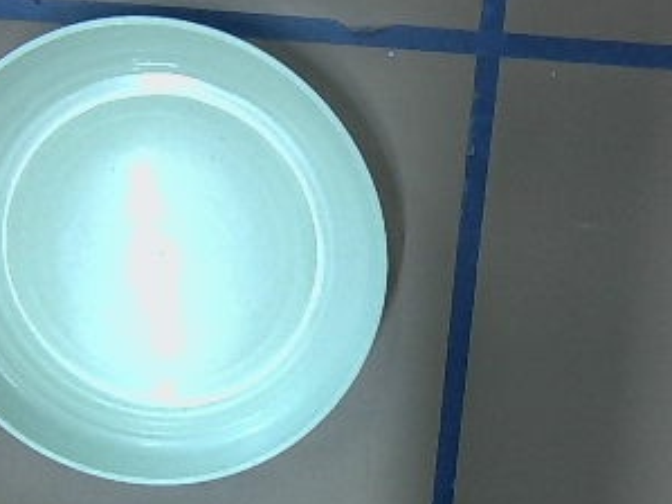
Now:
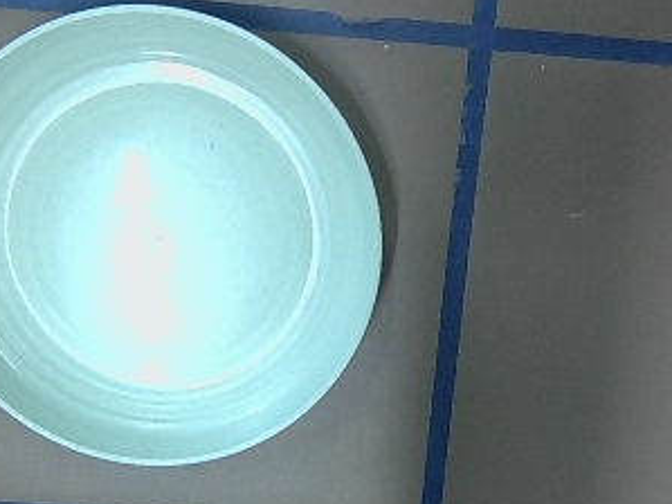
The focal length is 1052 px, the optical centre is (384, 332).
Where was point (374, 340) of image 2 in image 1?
[381, 356]
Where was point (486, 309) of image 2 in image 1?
[496, 322]
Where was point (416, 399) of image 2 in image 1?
[425, 414]
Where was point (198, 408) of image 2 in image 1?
[202, 425]
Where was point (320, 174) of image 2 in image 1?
[323, 187]
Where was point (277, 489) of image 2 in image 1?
out of view
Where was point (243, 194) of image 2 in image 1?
[246, 208]
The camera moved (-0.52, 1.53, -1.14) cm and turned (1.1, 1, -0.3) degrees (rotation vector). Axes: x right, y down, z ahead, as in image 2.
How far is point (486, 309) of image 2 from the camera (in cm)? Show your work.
Match in image 1: (496, 322)
Lens distortion: small
Corrected for the turn = (496, 322) rotated by (-1.1, -1, 0.3) degrees = (477, 343)
Parallax in y = 343 − 309 = 34 px
Pixels from centre = 343 − 332 = 11 px
Depth = (focal length × move down − pixels from centre × move ahead) / parallax = (1052 × 1.53 − 11 × (-1.14)) / 34 = (1609.56 − (-12.54)) / 34 = 1622.1 / 34 = 47.7 cm
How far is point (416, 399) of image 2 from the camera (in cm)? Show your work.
Match in image 1: (425, 414)
Lens distortion: small
Corrected for the turn = (425, 414) rotated by (-1.1, -1, 0.3) degrees = (406, 434)
Parallax in y = 434 − 399 = 35 px
Pixels from centre = 434 − 332 = 102 px
Depth = (focal length × move down − pixels from centre × move ahead) / parallax = (1052 × 1.53 − 102 × (-1.14)) / 35 = (1609.56 − (-116.28)) / 35 = 1725.84 / 35 = 49.3 cm
